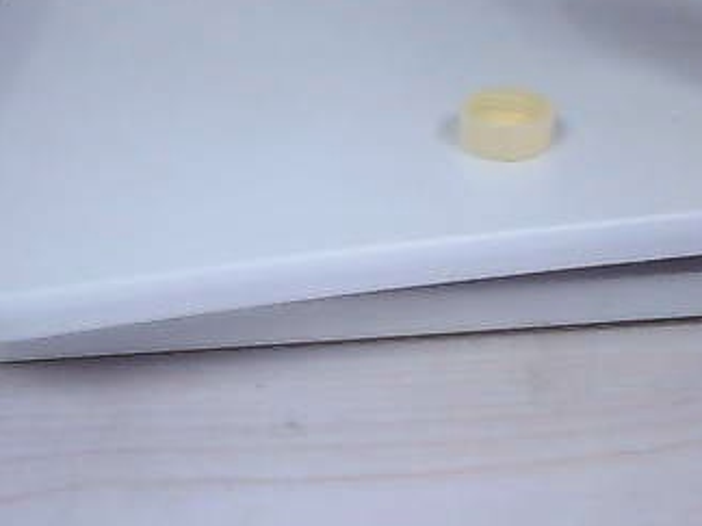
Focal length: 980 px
Check: the surface at 445,87 nearer than 8 inches to camera?
1. Yes
2. No
2. No
How far away from the viewer does the yellow bottle cap @ 508,126 sit?
1. 7 inches
2. 14 inches
2. 14 inches
Compute the depth of the surface at 74,167 in camera coordinates.
1. 7 inches
2. 4 inches
3. 14 inches
3. 14 inches
The surface at 375,44 from the surface at 445,87, distance? Round it.
2 inches
In this picture, how far from the camera is the surface at 76,239?
1. 25 inches
2. 12 inches
2. 12 inches
